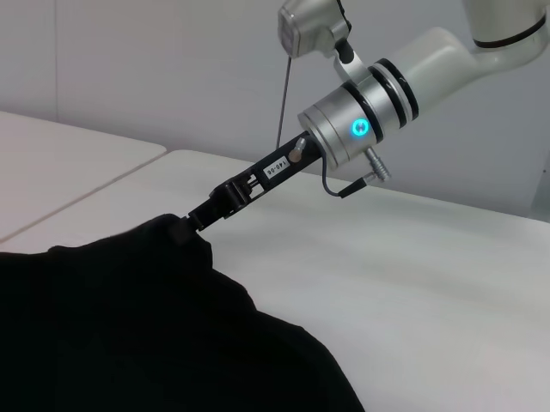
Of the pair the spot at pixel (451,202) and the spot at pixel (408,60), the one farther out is the spot at pixel (451,202).
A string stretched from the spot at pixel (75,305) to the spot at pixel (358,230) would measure 35 cm.
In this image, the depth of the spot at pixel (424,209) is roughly 73 cm.
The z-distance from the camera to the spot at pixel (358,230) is 63 cm.
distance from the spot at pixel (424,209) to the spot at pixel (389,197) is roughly 5 cm
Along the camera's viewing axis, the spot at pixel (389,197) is 75 cm out.
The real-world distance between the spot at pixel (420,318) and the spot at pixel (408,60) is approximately 22 cm.
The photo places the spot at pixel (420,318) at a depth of 46 cm.
